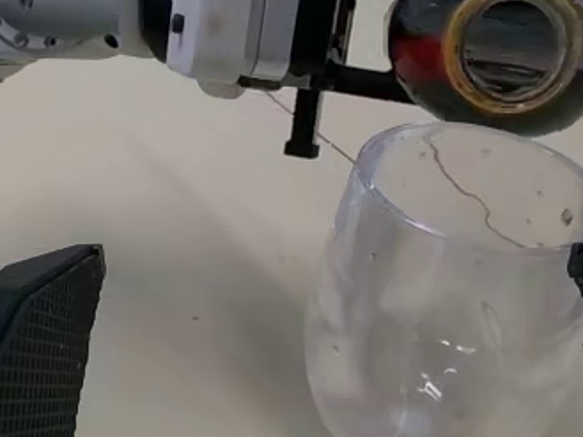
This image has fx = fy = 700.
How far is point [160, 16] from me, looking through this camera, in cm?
Roughly 24.9 centimeters.
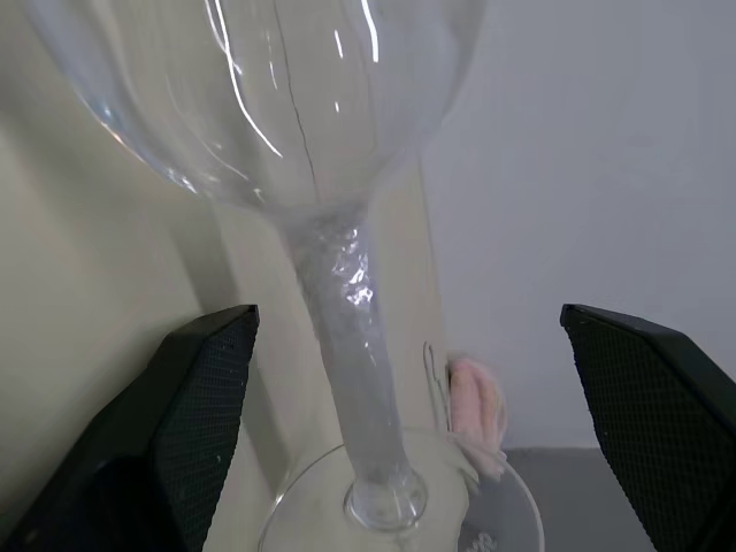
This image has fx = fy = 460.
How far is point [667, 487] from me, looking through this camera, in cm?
Roughly 6.7 centimeters.
